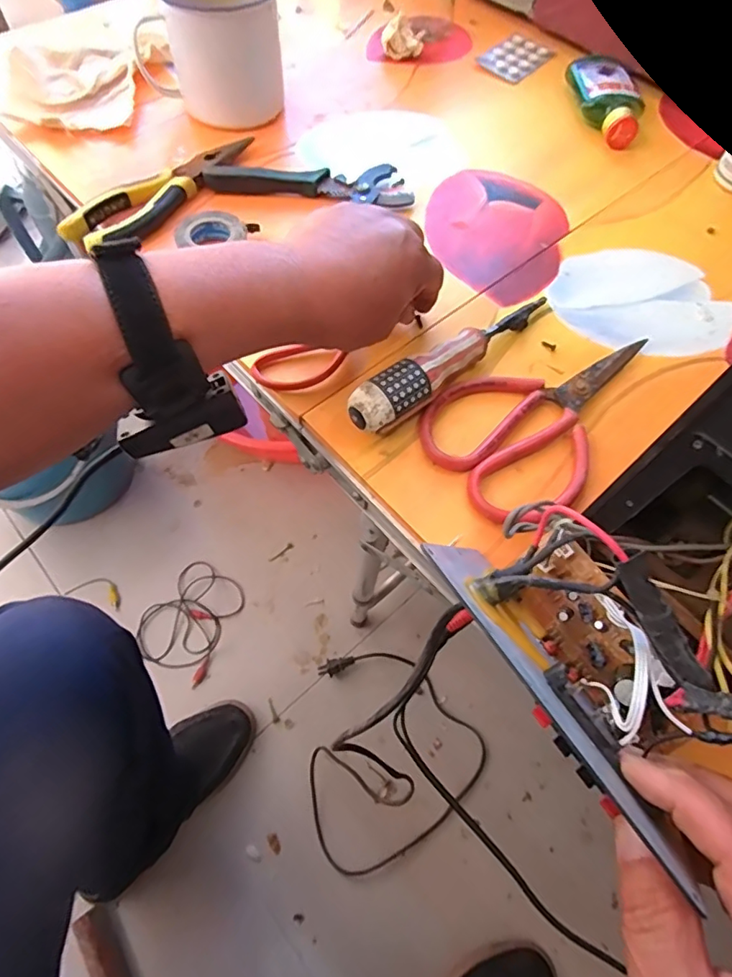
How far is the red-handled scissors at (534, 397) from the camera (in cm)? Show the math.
Edges: (425, 409), (632, 358)
Real span across the line of sight ≈ 14.5 cm
Span in the image = √((632 − 425)² + (409 − 358)²) = 213 px
Focal length ≈ 540 px
Distance from the camera = focal length × real span ÷ span in the image = 540 × 14.5 ÷ 213 = 36.8 cm
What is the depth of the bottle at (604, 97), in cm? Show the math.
Edges: (581, 57), (627, 148)
Real span across the line of sight ≈ 9.9 cm
Span in the image = √((627 − 581)² + (148 − 57)²) = 102 px
Distance from the camera = focal length × real span ÷ span in the image = 540 × 9.9 ÷ 102 = 52.4 cm
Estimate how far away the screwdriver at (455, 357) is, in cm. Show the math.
Edges: (354, 425), (545, 297)
Real span across the line of sight ≈ 15.8 cm
Span in the image = √((545 − 354)² + (425 − 297)²) = 230 px
Distance from the camera = focal length × real span ÷ span in the image = 540 × 15.8 ÷ 230 = 37.1 cm
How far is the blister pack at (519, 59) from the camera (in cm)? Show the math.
Edges: (476, 59), (553, 54)
Real span across the line of sight ≈ 8.4 cm
Span in the image = √((553 − 476)² + (59 − 54)²) = 77 px
Distance from the camera = focal length × real span ÷ span in the image = 540 × 8.4 ÷ 77 = 58.9 cm
